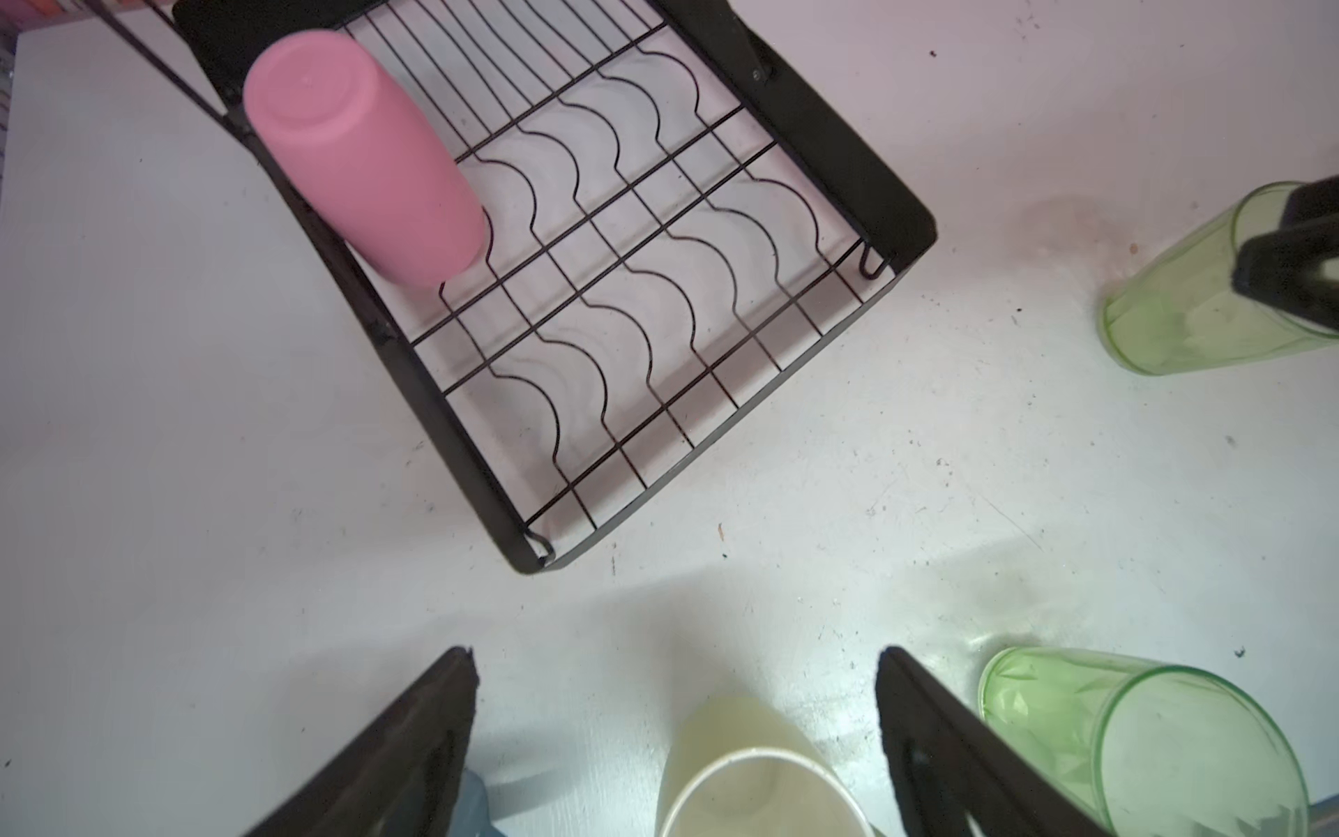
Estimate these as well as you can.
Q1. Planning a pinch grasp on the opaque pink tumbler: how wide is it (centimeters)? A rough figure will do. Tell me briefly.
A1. Something like 7 cm.

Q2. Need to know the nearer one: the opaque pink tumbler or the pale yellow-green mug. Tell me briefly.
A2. The nearer one is the opaque pink tumbler.

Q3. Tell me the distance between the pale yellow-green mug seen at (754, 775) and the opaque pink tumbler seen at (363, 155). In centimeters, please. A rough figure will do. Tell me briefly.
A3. Around 35 cm, point to point.

